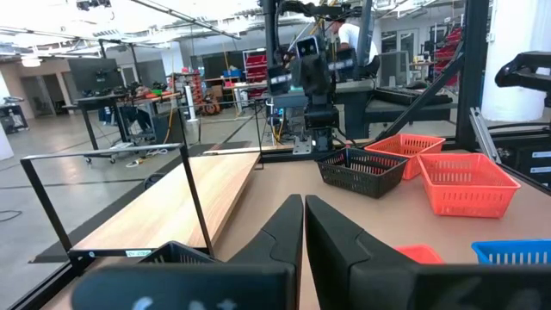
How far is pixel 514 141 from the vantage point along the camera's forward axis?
67.3 cm

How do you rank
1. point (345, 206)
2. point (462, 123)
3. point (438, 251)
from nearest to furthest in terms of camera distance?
1. point (438, 251)
2. point (345, 206)
3. point (462, 123)

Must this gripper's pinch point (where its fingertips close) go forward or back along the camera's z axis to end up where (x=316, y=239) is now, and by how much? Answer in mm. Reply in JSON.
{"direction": "back", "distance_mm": 27}

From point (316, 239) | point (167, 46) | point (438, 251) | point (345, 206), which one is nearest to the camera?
point (316, 239)

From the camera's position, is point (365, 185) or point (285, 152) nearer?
point (365, 185)

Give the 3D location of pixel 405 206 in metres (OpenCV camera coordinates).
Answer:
(0.221, 0.084, 0.480)

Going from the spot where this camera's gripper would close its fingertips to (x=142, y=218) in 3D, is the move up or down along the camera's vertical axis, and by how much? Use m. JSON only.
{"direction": "down", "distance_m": 0.078}

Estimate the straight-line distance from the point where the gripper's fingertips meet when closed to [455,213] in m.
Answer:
0.431

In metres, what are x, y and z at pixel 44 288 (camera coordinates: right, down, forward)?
(-0.302, 0.170, 0.357)

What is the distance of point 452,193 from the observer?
0.428 metres

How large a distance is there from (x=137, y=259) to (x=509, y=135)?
858 mm

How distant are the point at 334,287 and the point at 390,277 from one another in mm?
29

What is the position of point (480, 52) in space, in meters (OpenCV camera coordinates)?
(0.491, -0.254, 0.667)

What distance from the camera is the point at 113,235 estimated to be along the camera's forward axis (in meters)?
0.401

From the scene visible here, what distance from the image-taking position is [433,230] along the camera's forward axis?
1.310 ft

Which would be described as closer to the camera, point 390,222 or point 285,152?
point 390,222

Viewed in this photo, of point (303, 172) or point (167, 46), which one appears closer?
point (303, 172)

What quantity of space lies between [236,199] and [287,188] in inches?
5.70

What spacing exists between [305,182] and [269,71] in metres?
0.252

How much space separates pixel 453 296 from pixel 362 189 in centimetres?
52.9

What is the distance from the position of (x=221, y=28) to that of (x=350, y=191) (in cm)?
361.1

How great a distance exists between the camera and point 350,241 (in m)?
0.068

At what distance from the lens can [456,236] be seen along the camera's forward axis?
381mm

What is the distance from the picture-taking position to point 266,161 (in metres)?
0.785

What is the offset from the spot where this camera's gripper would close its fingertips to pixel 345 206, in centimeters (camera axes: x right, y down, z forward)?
(11.2, 6.8, 39.4)

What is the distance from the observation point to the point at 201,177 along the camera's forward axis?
618 mm

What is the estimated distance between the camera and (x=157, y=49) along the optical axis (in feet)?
12.015
